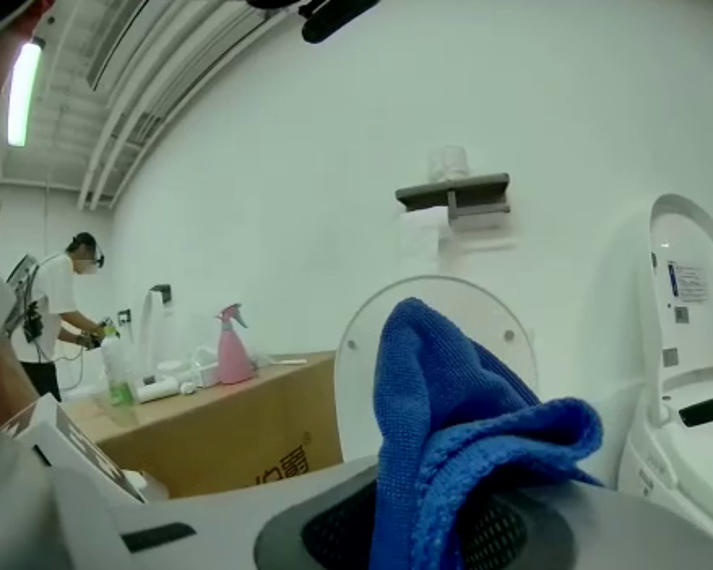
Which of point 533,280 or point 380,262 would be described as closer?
point 533,280

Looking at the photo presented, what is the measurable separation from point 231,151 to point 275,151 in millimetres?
406

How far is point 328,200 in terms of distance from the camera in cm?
90.6

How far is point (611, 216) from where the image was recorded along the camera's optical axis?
1.452ft

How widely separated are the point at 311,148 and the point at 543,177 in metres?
0.856

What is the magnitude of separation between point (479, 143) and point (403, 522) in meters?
0.868

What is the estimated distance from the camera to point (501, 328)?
315 millimetres

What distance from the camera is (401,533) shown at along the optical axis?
5.4 cm

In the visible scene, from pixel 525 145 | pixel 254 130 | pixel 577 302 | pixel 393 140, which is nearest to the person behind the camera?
pixel 577 302

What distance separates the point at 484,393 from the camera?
7.7 centimetres

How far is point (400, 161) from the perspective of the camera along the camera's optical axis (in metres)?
0.781

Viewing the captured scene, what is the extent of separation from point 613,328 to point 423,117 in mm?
888

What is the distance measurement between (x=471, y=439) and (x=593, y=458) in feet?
2.727

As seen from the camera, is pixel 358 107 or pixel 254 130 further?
pixel 254 130

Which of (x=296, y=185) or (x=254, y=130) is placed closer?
(x=296, y=185)

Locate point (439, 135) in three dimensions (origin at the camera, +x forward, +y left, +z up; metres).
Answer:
(0.723, -0.241, 0.496)

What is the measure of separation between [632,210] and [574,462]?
82.4 centimetres

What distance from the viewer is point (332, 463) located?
24.65 inches

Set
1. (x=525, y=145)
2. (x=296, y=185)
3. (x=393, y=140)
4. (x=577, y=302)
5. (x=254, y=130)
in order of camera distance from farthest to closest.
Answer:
(x=254, y=130) > (x=296, y=185) > (x=393, y=140) > (x=525, y=145) > (x=577, y=302)

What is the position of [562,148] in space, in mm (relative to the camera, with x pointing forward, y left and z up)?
(526, -565, 441)

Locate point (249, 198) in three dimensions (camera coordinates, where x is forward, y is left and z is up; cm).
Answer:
(115.3, 50.6, 40.6)

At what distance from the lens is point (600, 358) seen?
0.419 m

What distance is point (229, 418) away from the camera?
0.442 meters
